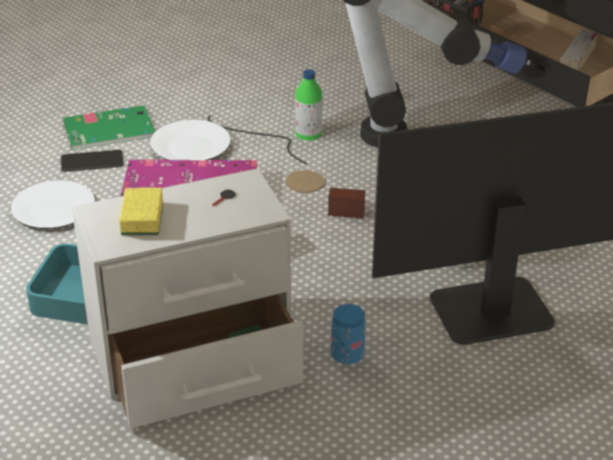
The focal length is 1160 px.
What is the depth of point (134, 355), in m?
2.214
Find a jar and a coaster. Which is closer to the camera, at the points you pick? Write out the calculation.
Jar: pixel (348, 333), depth ≈ 217.3 cm
Coaster: pixel (305, 181), depth ≈ 272.8 cm
Depths: 217.3 < 272.8
Answer: jar
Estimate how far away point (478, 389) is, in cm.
217.4
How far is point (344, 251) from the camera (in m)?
2.516
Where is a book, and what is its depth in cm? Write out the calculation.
Position in the image: (108, 126)
Edge pixels: (67, 133), (150, 121)
Size in the image = √((150 − 67)² + (133 − 121)²) = 84 px
Actual size ≈ 20.9 cm
Depth = focal length × actual size / size in the image = 1160 × 20.9 / 84 = 288.6 cm
